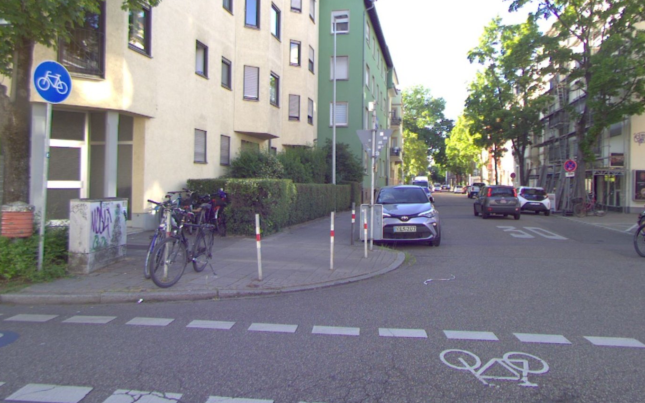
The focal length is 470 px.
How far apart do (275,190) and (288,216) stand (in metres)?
2.17

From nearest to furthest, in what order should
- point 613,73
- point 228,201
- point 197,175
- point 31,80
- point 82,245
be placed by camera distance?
point 31,80 → point 82,245 → point 228,201 → point 197,175 → point 613,73

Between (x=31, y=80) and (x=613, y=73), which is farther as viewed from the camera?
(x=613, y=73)

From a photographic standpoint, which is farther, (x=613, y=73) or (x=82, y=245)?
(x=613, y=73)

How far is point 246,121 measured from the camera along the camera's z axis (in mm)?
17873

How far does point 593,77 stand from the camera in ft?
72.5

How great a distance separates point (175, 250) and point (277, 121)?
1672cm

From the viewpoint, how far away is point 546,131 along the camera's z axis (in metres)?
41.9

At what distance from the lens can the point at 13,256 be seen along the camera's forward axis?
6.43m

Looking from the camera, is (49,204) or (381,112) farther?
(381,112)

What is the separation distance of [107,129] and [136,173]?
1542 mm

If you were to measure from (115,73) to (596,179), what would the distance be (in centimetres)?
2939

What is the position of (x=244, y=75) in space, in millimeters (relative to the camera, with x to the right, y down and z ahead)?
(-3012, -4694, 17749)

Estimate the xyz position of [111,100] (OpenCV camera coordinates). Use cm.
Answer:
(-486, -224, 1066)

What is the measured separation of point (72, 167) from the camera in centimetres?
1245

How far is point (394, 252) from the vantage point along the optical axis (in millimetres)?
9882

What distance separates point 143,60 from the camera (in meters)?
11.7

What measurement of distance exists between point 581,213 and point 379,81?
24.0 meters

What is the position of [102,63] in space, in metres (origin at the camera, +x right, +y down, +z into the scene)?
(-5.00, -3.02, 10.47)

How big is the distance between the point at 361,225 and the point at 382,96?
39.0m

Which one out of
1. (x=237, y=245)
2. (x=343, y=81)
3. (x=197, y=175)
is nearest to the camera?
(x=237, y=245)

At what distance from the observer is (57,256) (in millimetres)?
7552

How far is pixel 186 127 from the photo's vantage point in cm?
1427
